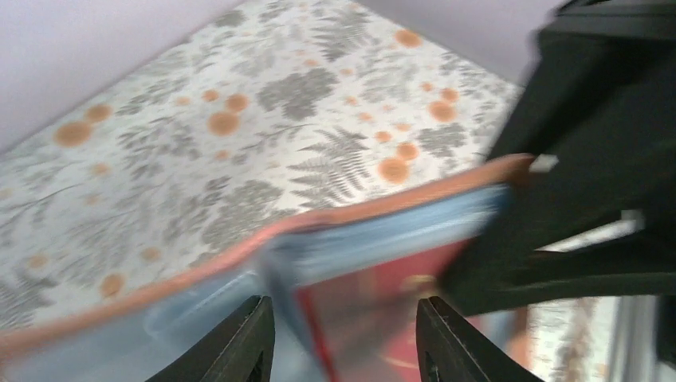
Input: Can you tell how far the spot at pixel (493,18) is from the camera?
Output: 24.2 in
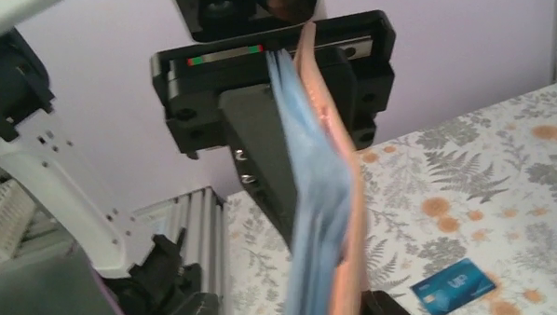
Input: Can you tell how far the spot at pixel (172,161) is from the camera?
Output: 30.8 in
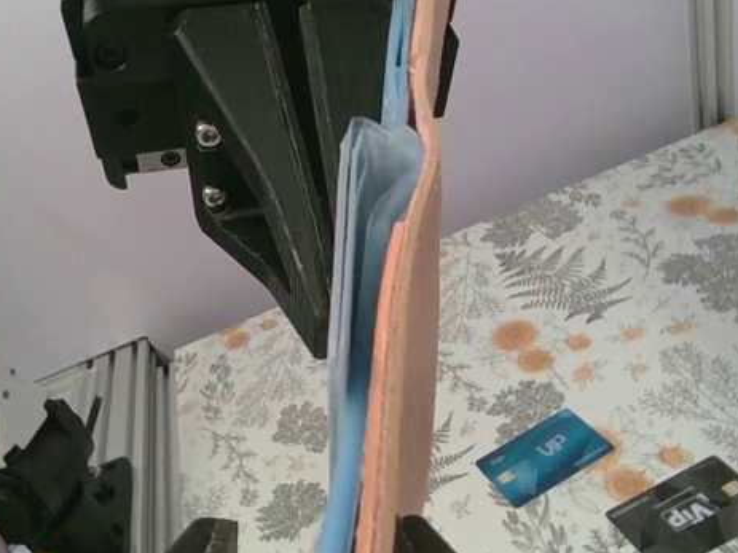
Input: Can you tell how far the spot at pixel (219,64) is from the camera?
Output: 5.8 in
